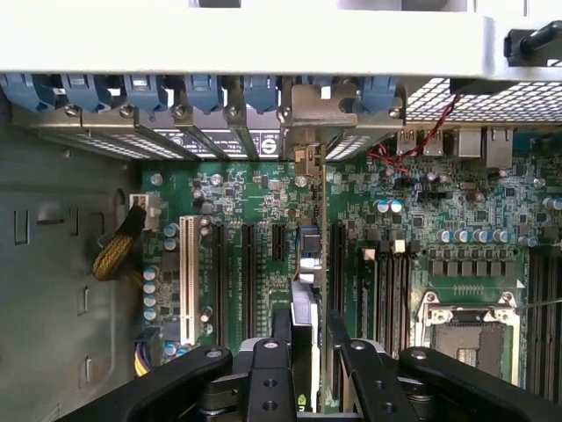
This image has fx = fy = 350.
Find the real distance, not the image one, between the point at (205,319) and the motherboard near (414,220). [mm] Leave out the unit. 160
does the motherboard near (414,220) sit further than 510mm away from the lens No.
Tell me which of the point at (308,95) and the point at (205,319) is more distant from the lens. point at (205,319)
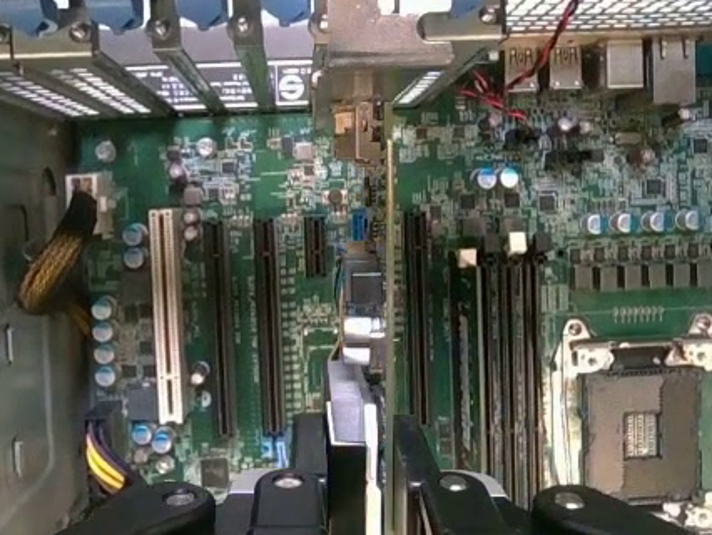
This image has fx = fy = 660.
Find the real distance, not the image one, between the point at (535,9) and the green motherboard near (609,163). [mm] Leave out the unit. 97
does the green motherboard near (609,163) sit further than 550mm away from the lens No.
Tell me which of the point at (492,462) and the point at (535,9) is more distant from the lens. point at (492,462)
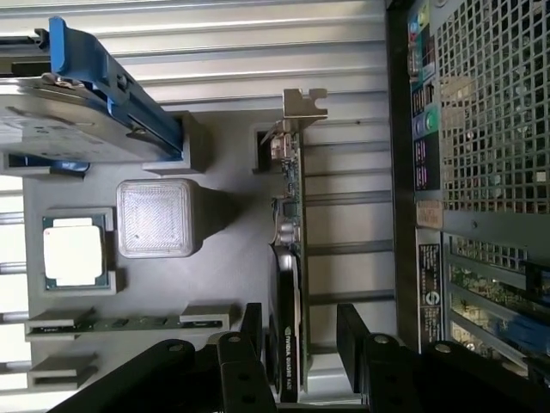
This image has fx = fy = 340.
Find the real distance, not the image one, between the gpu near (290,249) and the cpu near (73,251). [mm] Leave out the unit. 164
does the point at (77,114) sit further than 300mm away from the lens No.
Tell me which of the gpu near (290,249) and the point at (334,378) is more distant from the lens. point at (334,378)
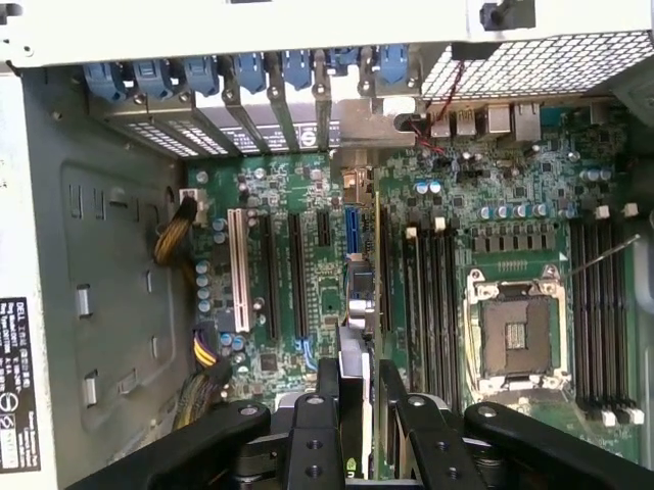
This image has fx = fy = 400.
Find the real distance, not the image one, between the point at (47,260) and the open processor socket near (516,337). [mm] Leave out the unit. 290
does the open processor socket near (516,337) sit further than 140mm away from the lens Yes.
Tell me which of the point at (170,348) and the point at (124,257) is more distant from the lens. point at (170,348)
